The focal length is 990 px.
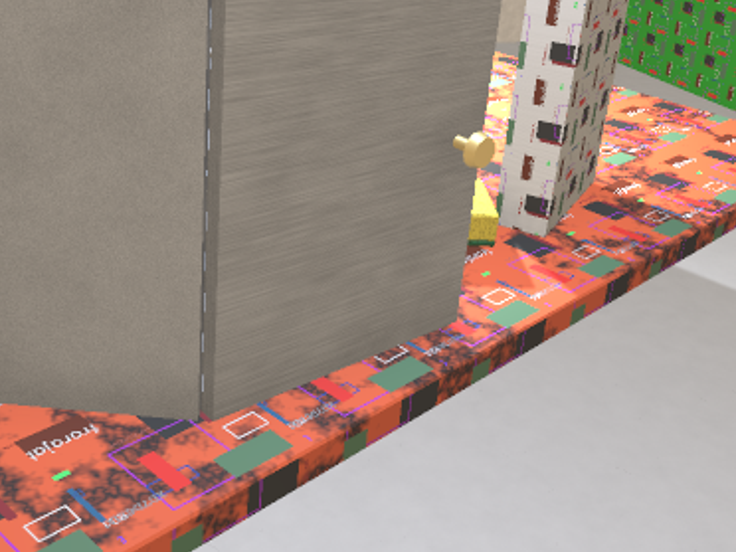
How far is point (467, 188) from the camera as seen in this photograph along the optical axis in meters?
0.78

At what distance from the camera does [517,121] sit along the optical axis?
987 millimetres

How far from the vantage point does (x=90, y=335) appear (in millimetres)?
663

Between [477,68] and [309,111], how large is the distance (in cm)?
16.2

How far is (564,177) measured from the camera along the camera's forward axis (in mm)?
1030

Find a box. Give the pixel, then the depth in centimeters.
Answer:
[564,68], 94.4 centimeters

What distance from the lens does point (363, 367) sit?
774mm

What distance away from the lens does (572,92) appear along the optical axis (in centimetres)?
96.0

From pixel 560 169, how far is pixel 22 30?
591 millimetres

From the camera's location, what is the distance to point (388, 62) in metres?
0.67

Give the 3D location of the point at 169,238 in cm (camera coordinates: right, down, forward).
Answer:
(-12.7, -2.4, 62.9)

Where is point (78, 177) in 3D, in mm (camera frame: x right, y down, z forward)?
(-181, -62, 611)

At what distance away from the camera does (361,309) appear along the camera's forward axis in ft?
2.46
